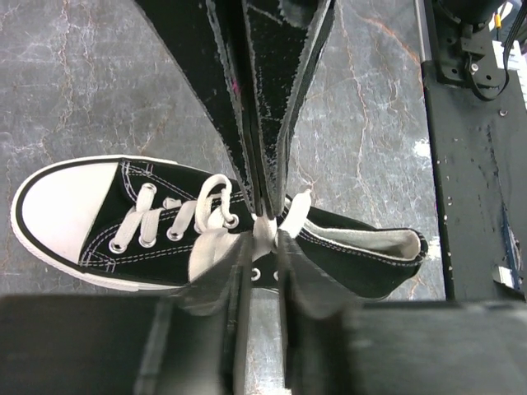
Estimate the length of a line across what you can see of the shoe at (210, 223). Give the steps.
True size ≈ 21.5 cm
Opposite edges: (11, 223), (361, 223)
Apparent size = 361 - 11 = 350 px
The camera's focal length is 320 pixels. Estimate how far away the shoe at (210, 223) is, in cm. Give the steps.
Depth = focal length · true size / apparent size = 320 · 21.5 / 350 = 19.7 cm
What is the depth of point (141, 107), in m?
0.264
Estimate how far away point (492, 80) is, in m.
0.334
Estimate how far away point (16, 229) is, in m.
0.186
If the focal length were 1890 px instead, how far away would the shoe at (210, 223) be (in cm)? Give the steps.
Depth = focal length · true size / apparent size = 1890 · 21.5 / 350 = 116.1 cm
